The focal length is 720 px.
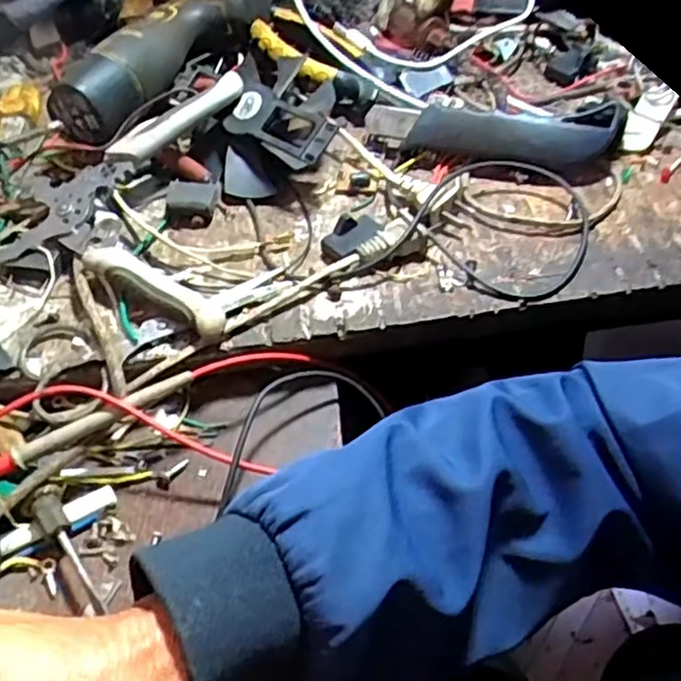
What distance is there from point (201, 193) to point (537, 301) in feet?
0.706

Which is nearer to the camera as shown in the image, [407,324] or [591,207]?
[407,324]

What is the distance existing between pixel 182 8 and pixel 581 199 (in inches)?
12.53

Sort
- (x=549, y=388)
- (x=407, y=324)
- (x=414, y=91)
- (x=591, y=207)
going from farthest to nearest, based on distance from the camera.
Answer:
(x=414, y=91)
(x=591, y=207)
(x=407, y=324)
(x=549, y=388)

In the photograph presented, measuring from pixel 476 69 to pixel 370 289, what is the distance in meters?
0.240

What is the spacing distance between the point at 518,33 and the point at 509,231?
22.2 cm

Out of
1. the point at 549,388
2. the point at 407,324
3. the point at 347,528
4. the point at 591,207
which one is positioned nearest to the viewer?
the point at 347,528

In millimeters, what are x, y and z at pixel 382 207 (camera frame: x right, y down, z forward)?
(27, -86, 460)

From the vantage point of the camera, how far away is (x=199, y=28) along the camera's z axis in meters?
0.534

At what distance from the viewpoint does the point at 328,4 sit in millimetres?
520

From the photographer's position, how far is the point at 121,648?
239 millimetres

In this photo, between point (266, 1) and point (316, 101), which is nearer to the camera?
point (316, 101)

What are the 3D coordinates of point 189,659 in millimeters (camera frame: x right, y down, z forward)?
(-50, 106, 237)

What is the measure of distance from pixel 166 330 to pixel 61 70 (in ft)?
1.021

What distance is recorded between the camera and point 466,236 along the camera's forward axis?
1.424 feet

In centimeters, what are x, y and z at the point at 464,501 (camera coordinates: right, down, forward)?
(5.1, 6.6, 29.4)

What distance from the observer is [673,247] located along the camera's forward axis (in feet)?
1.368

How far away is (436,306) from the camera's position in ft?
1.311

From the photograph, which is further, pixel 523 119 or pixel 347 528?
pixel 523 119

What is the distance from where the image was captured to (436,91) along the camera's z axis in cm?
51.6

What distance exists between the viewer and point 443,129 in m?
0.465

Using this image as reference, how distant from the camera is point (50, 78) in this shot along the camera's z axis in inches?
22.66
